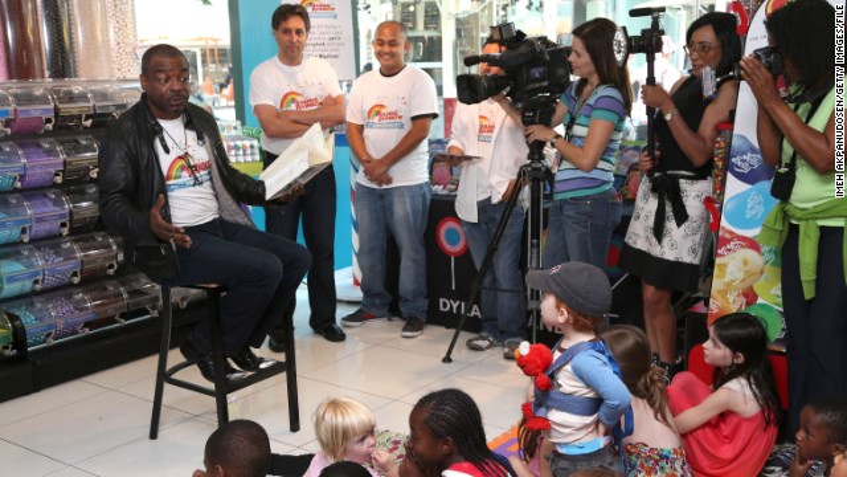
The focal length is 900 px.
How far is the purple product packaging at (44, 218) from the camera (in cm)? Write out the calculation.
Edge pixels: (47, 189), (47, 238)
Real span ≈ 22.7 cm
Span in pixels = 238 − 189 = 49 px
Distance from the camera = focal length × real span ÷ span in pixels = 900 × 22.7 ÷ 49 = 416.9 cm
